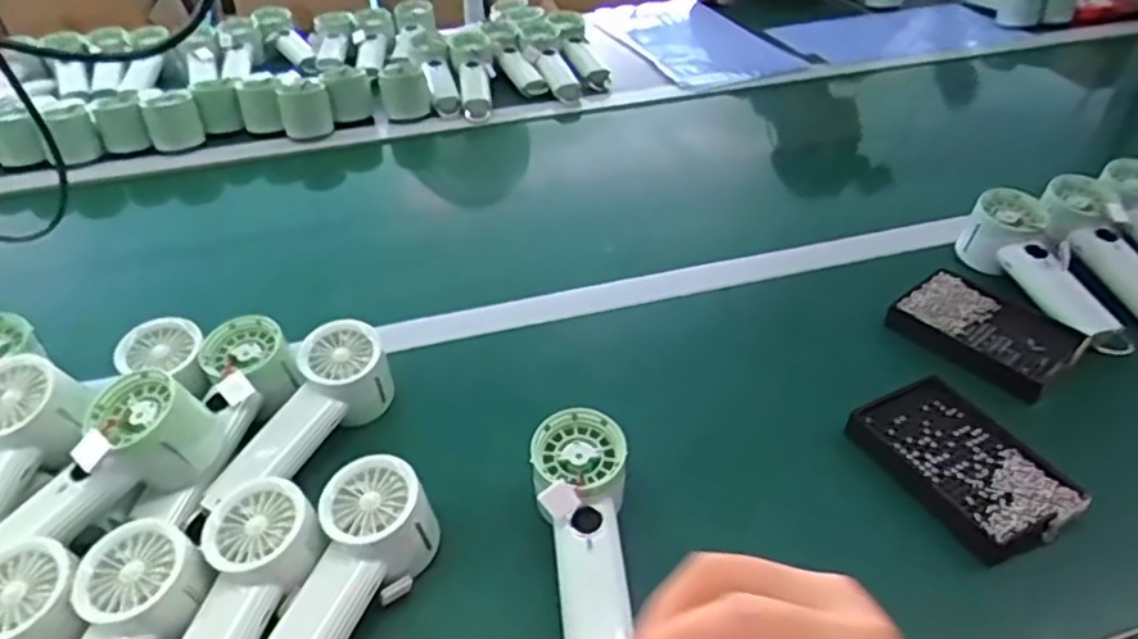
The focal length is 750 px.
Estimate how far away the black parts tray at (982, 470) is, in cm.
54.4
